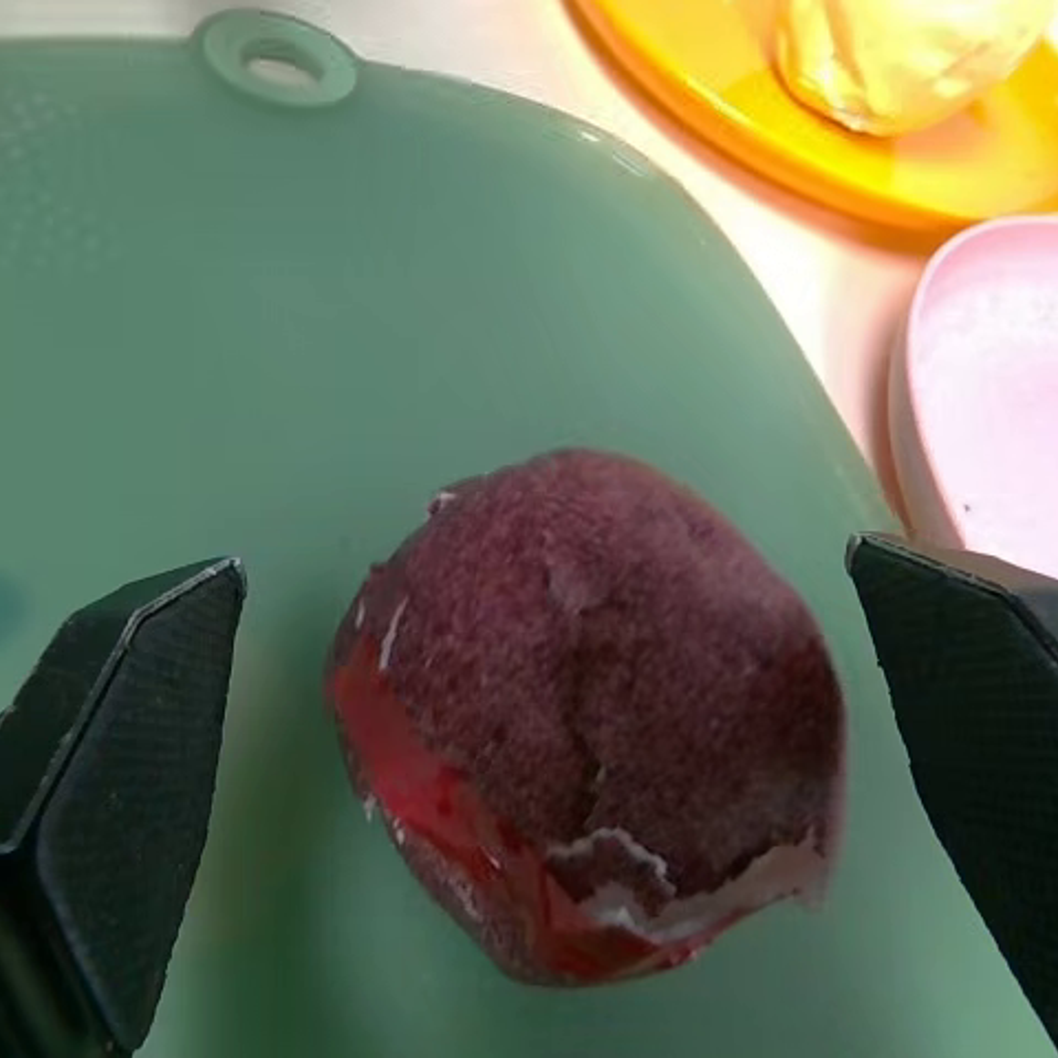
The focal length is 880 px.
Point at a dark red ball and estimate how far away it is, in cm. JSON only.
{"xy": [591, 708], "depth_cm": 8.9}
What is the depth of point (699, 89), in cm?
24.0
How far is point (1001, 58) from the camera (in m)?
0.253
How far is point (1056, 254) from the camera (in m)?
0.258
